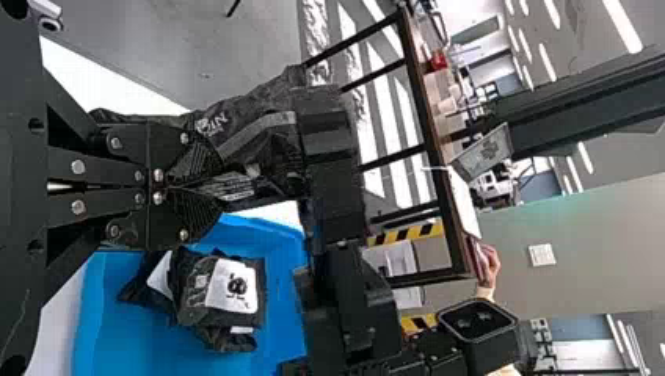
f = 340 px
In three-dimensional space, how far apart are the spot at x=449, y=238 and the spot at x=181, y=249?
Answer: 0.969 m
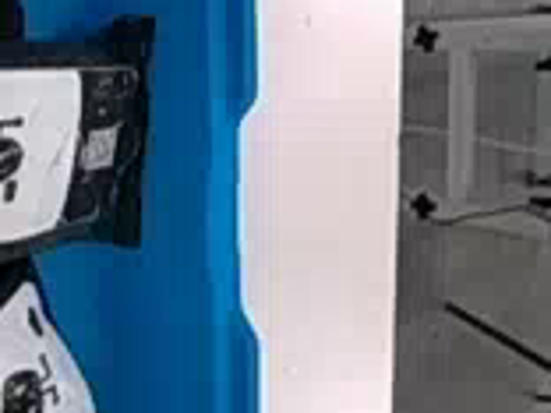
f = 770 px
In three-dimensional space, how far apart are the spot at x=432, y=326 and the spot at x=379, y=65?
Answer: 1.646 m
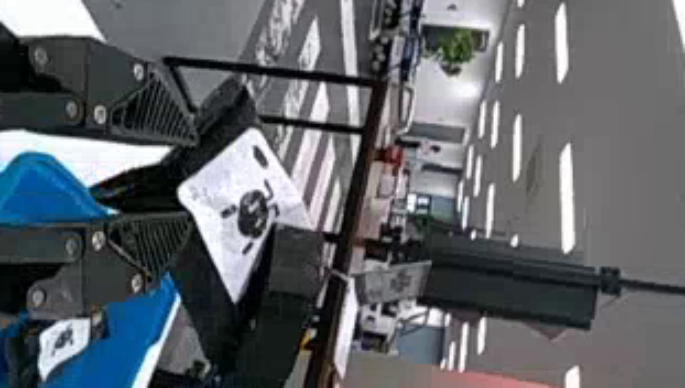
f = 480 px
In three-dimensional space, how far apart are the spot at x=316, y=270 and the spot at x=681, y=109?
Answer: 3.724 m
